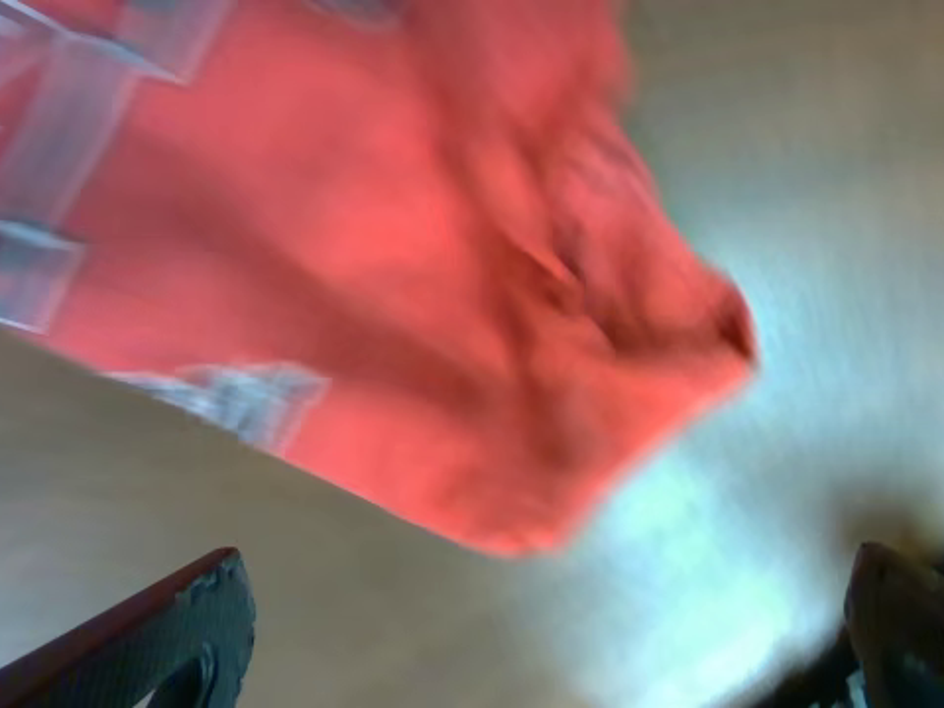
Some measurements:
the cloth near column 305, row 209 distance along gripper axis	0.119m
end effector centering move for the cloth near column 305, row 209	left 0.074m, up 0.028m
